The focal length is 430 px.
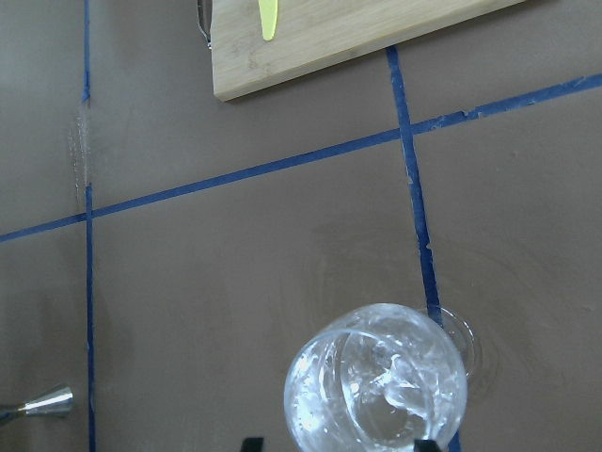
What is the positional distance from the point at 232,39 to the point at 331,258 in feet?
0.841

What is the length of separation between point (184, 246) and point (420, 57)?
0.304m

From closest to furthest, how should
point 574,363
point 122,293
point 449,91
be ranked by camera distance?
point 574,363, point 449,91, point 122,293

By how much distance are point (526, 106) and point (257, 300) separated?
29.2cm

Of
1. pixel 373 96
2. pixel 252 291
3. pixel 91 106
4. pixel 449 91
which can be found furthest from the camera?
pixel 91 106

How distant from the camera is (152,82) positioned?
528 mm

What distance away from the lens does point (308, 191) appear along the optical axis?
420 mm

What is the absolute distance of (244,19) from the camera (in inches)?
18.00

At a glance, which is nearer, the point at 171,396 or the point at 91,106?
the point at 171,396

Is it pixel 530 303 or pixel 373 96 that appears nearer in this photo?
pixel 530 303

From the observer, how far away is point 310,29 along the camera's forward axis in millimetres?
421

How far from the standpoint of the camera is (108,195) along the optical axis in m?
0.537

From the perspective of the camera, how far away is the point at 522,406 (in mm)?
321

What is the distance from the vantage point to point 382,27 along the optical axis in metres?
0.389

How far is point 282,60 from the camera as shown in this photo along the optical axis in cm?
43.1

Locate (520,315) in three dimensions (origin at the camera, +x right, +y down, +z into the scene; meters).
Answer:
(0.166, 0.069, 0.329)

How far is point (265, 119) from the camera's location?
451 millimetres

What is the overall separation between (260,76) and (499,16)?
0.222 metres

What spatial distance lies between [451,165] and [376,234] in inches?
3.38

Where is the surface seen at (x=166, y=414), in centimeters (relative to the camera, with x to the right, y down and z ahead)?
(-14.3, 20.1, 45.9)

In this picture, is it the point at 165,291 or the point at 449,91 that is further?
the point at 165,291

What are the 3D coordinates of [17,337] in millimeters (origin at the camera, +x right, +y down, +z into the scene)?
(-381, 151, 580)

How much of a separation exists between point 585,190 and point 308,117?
24.4cm
